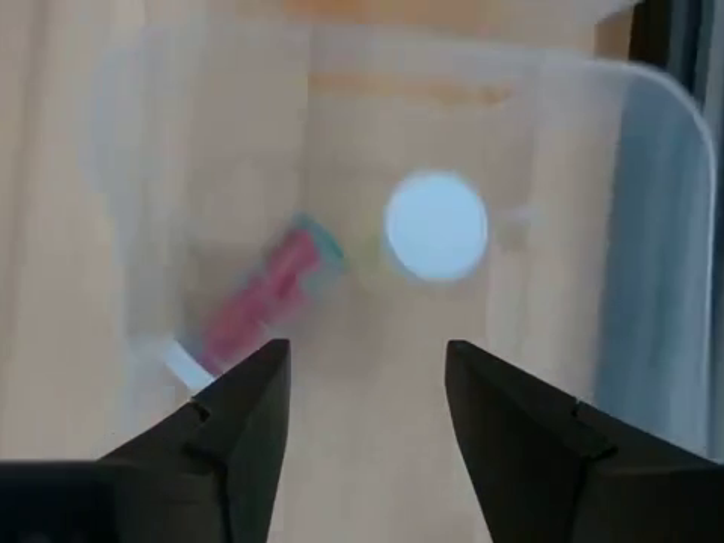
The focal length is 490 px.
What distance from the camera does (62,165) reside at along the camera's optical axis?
0.493 ft

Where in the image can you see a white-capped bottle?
[436,227]

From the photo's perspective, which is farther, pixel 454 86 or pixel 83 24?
pixel 454 86

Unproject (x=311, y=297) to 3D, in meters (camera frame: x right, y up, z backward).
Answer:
(-0.018, -0.009, -0.174)

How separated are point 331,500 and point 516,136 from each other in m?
0.155

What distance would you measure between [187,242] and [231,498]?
0.384 ft

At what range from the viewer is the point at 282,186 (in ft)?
0.558

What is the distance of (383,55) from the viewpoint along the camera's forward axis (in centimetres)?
17.8

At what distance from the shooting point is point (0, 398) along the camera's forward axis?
0.147 m

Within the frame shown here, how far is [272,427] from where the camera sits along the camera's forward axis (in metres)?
0.082

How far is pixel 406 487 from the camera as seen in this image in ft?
0.607

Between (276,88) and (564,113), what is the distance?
11.6 cm

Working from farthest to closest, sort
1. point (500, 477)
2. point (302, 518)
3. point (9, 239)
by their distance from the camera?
point (302, 518)
point (9, 239)
point (500, 477)

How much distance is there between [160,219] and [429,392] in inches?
4.56

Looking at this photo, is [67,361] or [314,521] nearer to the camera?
[67,361]

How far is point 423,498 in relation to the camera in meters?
0.187

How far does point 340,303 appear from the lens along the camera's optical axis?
177 millimetres

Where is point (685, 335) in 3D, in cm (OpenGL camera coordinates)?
(13.7, -2.7, -21.5)
